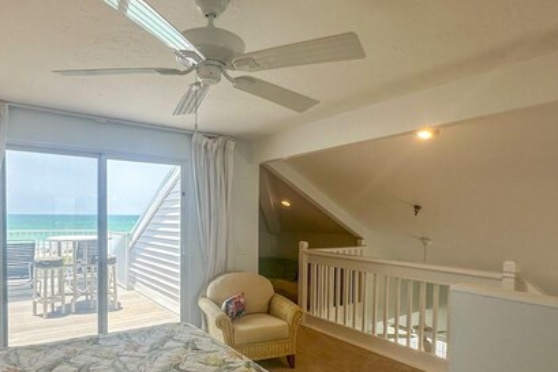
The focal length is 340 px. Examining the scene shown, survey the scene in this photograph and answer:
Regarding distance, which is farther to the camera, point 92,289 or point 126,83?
point 92,289

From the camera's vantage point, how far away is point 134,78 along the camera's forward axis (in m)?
2.33

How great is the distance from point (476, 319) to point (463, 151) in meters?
1.53

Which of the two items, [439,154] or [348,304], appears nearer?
[439,154]

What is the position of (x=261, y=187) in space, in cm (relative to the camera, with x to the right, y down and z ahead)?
(-31, 5, 542)

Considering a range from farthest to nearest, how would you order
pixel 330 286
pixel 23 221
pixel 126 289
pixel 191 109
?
pixel 330 286, pixel 126 289, pixel 23 221, pixel 191 109

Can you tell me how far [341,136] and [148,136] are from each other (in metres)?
1.94

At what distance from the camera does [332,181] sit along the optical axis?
455 centimetres

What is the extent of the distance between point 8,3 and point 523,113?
3088mm

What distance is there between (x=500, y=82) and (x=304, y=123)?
64.8 inches

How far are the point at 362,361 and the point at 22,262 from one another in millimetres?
3345

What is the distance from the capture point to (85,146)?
314cm

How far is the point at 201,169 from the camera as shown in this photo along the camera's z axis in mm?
3743

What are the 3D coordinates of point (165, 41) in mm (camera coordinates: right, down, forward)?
(-435, -536, 1324)

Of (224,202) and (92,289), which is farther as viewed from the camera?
(224,202)

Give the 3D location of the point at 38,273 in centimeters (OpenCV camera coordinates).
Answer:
(-228, 82, 293)

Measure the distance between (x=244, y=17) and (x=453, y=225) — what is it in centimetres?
338

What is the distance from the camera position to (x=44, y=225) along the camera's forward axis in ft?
9.76

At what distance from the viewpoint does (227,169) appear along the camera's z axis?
3918mm

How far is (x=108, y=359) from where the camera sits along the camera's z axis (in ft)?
5.54

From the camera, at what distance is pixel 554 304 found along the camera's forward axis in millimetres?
1985

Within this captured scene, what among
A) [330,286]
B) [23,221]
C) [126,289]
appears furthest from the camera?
[330,286]

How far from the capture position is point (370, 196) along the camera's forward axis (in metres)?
4.46
